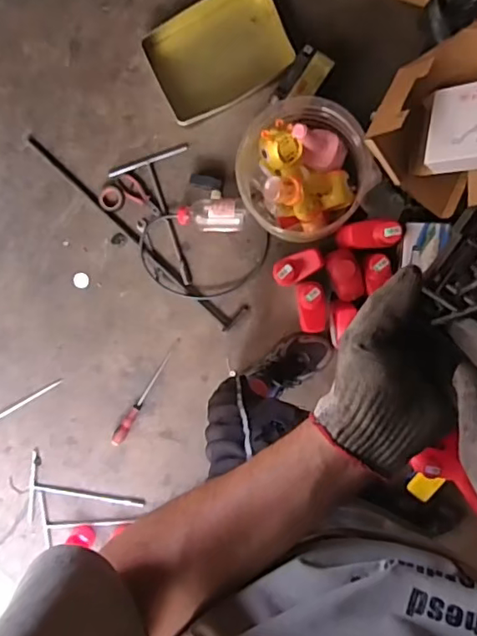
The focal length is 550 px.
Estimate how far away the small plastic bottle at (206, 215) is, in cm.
125.5
